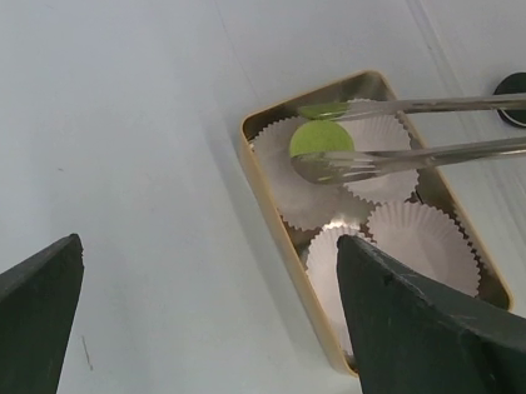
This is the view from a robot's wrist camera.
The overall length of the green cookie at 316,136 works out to 4.2 cm.
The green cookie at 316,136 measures 2.4 cm across.
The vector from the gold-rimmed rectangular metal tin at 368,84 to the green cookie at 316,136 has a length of 5.7 cm.
